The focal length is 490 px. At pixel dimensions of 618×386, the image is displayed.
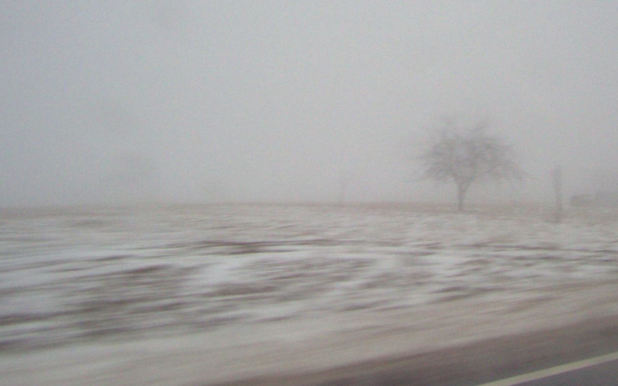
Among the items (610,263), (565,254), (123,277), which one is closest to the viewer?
(123,277)

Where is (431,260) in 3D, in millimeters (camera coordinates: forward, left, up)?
(10050, -2599, -1376)

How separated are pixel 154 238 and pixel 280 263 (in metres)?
5.67

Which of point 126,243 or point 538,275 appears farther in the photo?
point 126,243

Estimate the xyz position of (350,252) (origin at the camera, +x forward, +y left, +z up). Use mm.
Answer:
(11127, -981, -1320)

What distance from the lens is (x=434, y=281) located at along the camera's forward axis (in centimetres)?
803

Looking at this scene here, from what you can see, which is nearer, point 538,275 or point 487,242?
point 538,275

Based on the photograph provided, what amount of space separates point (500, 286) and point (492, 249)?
5.24m

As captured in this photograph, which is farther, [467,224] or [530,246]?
[467,224]

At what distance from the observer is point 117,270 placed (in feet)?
28.3

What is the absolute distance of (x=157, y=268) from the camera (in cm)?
933

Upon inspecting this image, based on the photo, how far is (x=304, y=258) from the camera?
10.1 meters

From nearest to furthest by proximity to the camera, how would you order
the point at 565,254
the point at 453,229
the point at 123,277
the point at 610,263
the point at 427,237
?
1. the point at 123,277
2. the point at 610,263
3. the point at 565,254
4. the point at 427,237
5. the point at 453,229

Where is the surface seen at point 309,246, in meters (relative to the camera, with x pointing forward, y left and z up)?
(12.47, -0.02, -1.30)

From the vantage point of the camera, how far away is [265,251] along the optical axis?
11422mm

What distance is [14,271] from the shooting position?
28.3 ft

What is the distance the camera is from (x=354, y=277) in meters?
8.48

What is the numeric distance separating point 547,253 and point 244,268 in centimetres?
753

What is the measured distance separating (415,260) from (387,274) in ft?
4.94

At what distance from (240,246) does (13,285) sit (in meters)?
5.22

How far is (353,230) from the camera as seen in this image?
665 inches

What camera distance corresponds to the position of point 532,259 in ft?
33.8

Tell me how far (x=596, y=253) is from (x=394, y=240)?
534 cm
